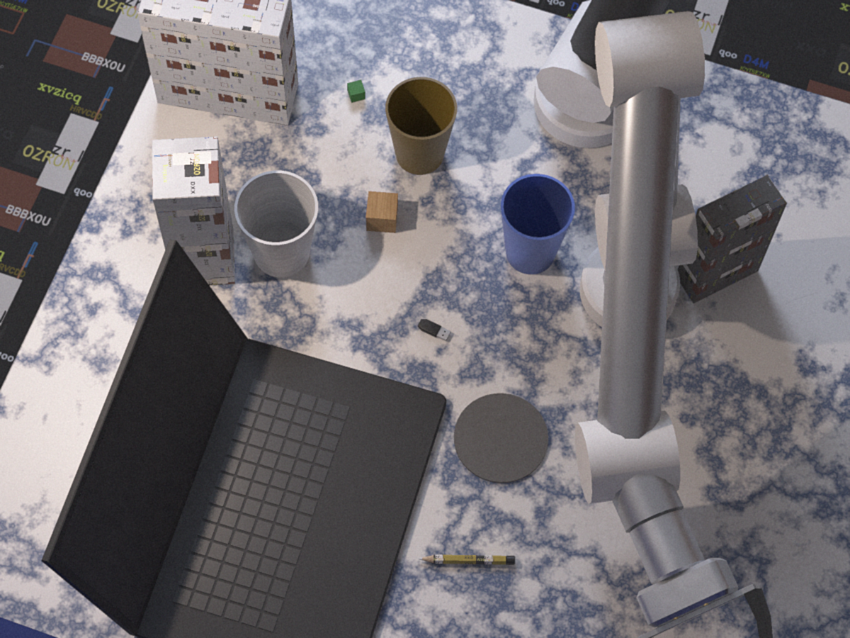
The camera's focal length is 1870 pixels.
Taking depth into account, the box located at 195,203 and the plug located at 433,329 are 0.32 metres apart.
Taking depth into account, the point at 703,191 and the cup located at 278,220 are 0.50 metres apart.
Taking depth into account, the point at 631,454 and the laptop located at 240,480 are 0.43 metres apart.
